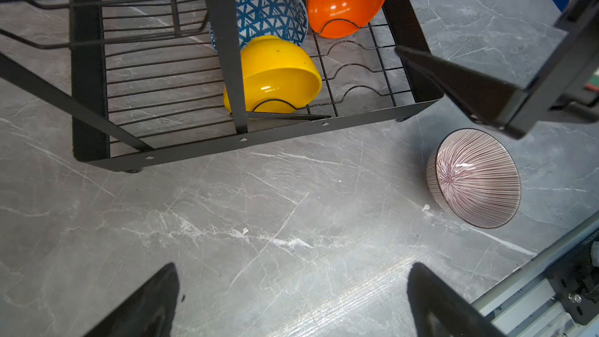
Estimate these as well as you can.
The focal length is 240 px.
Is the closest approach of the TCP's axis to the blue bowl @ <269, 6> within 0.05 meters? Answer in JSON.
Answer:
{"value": false}
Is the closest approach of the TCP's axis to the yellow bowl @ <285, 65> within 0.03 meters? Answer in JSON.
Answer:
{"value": false}
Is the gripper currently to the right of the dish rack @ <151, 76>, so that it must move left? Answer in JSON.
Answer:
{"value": true}
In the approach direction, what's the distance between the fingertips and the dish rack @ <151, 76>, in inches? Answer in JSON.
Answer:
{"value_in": 10.1}
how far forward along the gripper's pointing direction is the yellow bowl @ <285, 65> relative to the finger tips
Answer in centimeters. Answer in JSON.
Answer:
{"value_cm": 16.6}
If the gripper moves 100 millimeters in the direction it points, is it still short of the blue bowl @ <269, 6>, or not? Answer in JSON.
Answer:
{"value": true}
